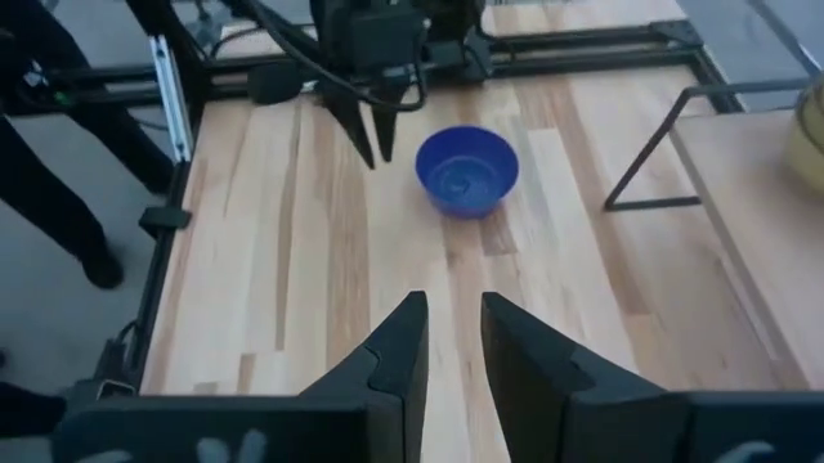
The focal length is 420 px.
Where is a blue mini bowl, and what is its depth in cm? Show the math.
Pixel: (468, 160)
Edge pixels: (432, 135), (498, 201)
Size in pixels = √((498 - 432)² + (201 - 135)²) = 93 px
Actual size ≈ 11.3 cm
Distance = focal length · actual size / size in pixels = 420 · 11.3 / 93 = 51.0 cm
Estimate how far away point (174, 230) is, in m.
0.50
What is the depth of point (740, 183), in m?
0.34
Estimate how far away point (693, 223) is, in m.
0.49
